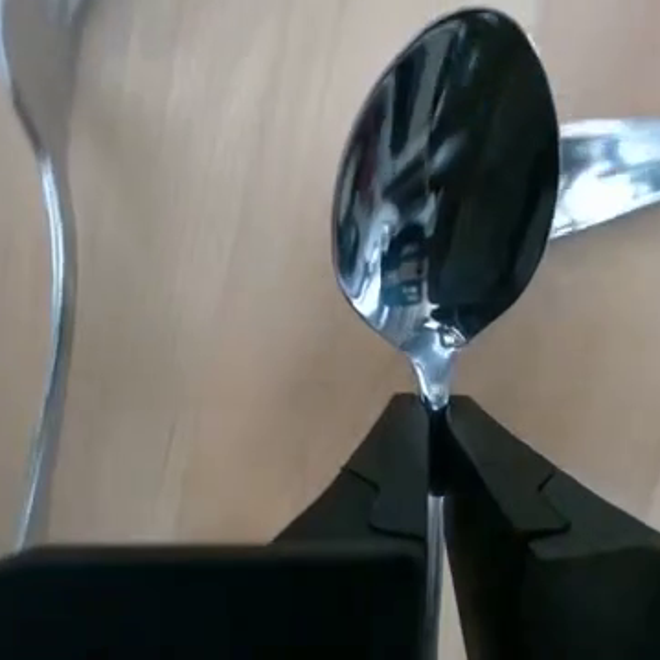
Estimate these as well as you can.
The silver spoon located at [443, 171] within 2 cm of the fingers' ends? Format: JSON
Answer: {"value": false}
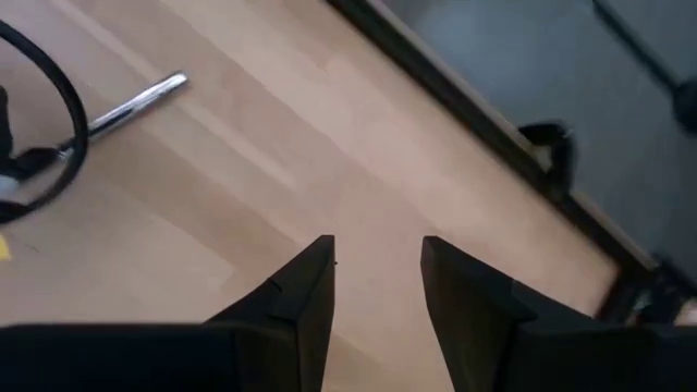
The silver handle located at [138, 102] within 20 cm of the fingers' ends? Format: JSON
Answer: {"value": false}
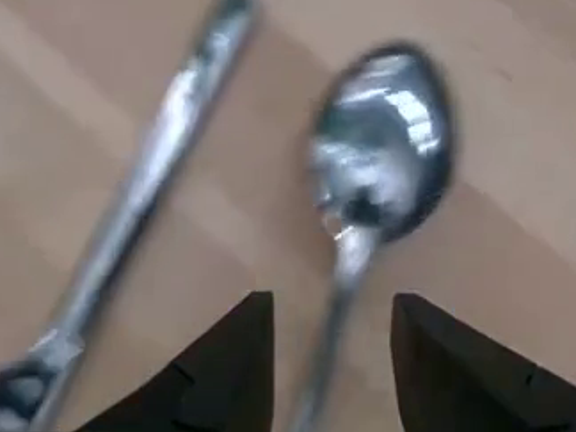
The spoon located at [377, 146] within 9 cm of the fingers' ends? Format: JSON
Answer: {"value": true}
